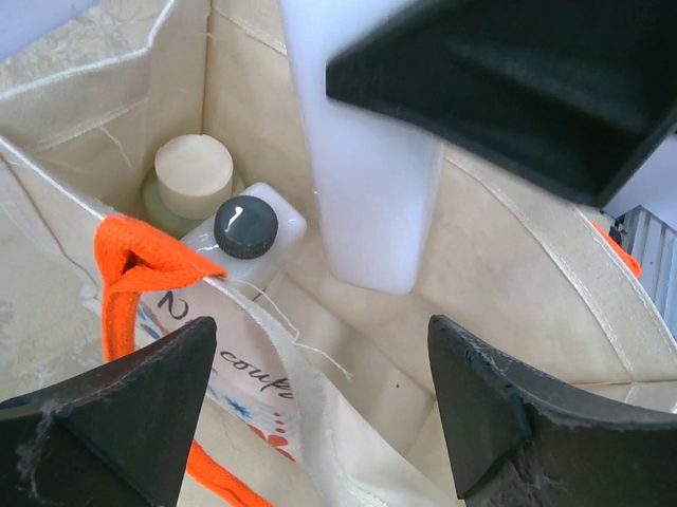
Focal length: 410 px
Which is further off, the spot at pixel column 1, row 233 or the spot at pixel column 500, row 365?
The spot at pixel column 1, row 233
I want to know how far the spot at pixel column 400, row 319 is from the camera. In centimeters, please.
37.4 centimeters
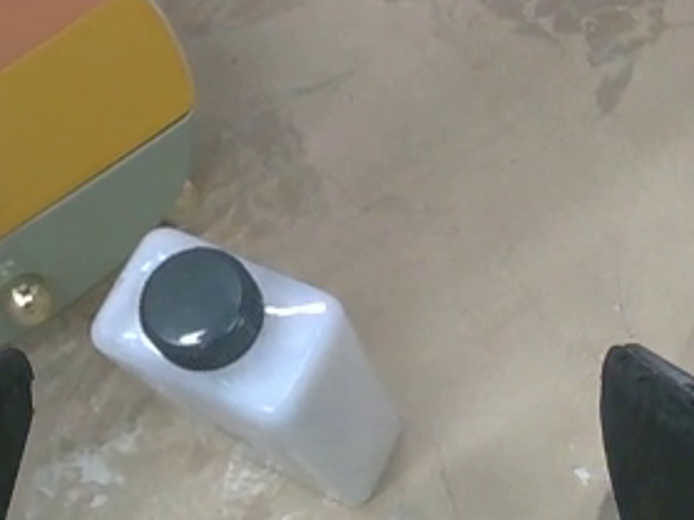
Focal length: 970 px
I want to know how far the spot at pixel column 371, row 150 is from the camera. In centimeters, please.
50.2 centimeters
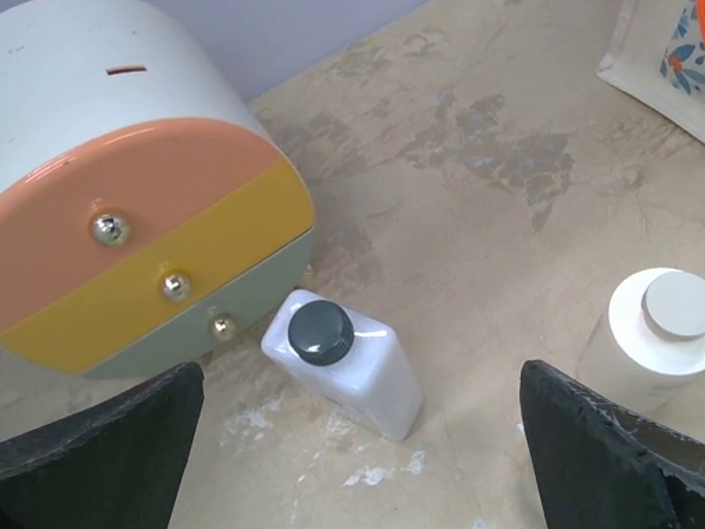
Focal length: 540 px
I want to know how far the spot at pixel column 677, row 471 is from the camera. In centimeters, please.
7.0 centimeters
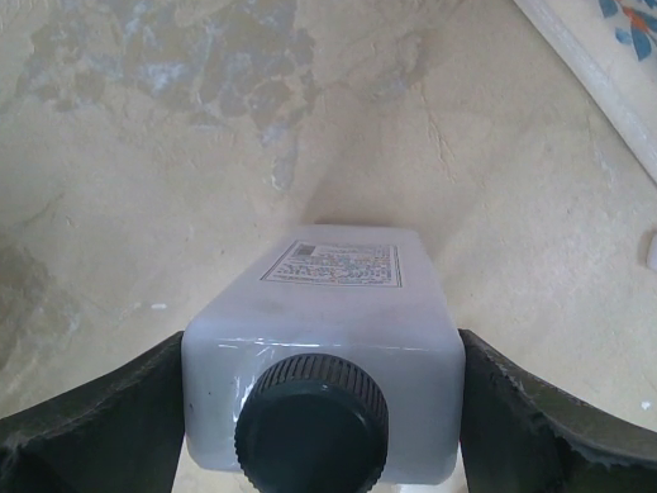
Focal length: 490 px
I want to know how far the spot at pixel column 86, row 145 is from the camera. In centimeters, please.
30.1 centimeters
